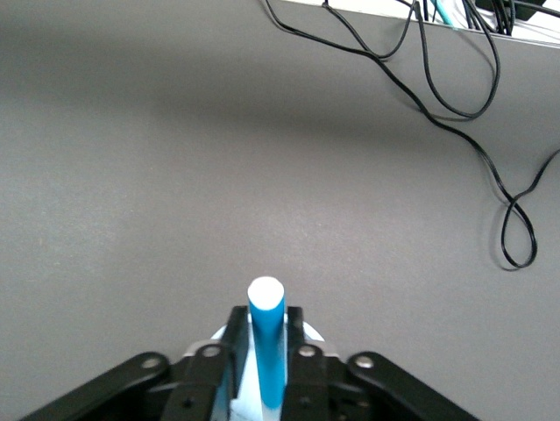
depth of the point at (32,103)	0.353 m
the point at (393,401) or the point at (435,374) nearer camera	the point at (393,401)
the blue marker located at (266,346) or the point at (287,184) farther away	the point at (287,184)
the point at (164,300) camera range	0.302 m
